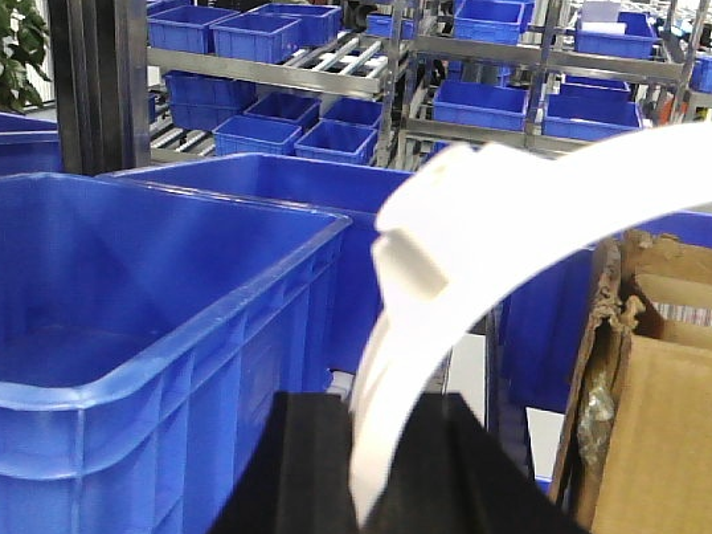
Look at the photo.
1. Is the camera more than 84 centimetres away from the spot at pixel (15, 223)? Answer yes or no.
no
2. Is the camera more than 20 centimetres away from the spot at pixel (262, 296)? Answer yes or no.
yes
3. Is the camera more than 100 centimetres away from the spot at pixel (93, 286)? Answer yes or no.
no
